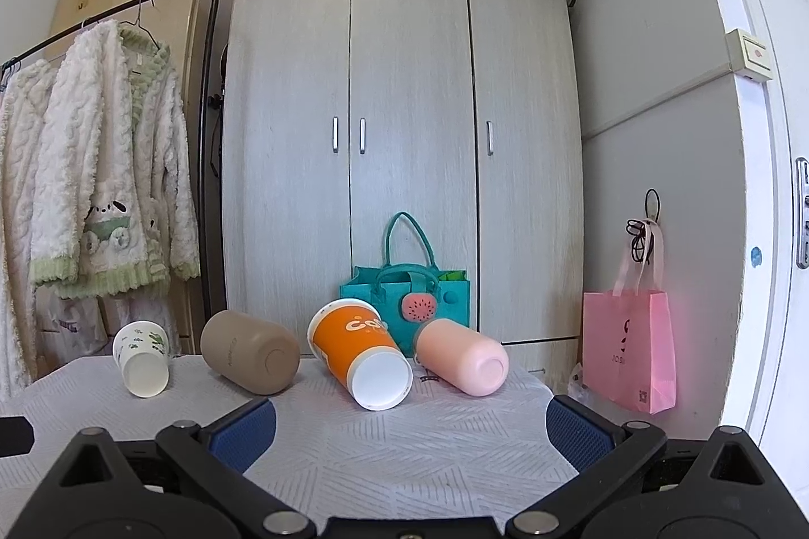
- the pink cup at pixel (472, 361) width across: 57 mm
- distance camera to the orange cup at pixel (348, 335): 405 mm
